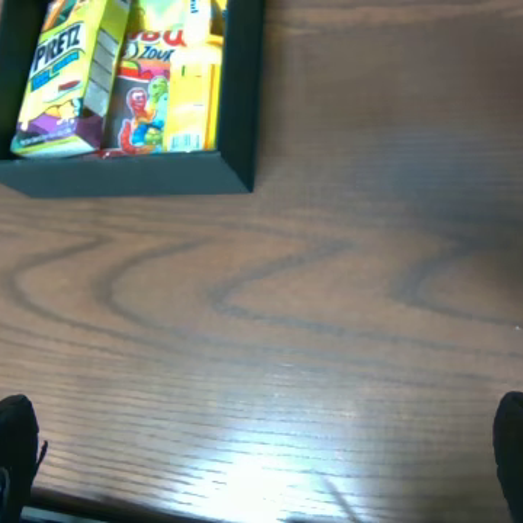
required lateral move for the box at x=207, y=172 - Left
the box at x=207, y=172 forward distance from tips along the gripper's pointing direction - 0.262 m
